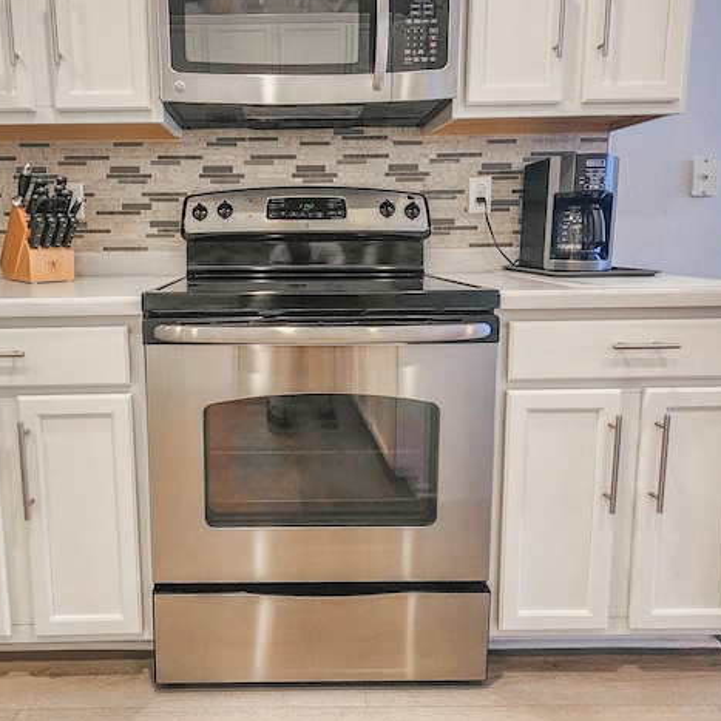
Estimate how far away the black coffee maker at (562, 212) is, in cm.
163.3
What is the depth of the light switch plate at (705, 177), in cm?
185.7
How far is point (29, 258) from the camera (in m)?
1.592
